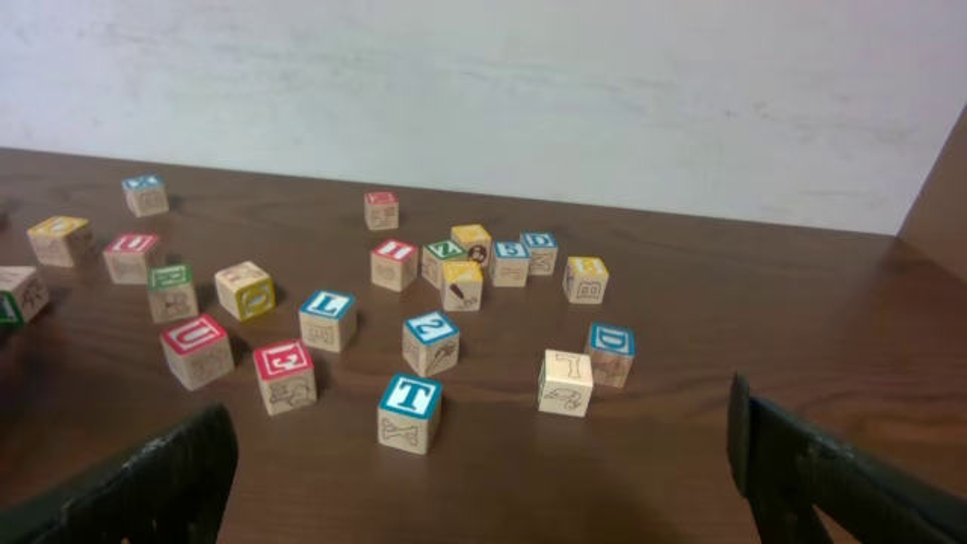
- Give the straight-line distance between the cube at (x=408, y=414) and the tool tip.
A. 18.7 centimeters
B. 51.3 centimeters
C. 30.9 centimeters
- A
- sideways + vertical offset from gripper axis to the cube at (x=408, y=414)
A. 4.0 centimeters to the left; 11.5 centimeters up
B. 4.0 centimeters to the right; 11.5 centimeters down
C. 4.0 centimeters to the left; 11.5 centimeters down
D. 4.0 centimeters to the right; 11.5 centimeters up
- C
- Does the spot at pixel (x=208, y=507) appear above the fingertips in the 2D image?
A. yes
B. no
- B
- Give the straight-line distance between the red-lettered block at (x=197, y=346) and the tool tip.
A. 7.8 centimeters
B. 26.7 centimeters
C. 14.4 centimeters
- B
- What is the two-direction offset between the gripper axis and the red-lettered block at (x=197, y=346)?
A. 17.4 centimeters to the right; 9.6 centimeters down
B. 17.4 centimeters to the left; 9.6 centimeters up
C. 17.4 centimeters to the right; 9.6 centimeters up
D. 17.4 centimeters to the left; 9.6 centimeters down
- D
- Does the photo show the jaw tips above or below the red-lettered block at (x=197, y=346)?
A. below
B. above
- A
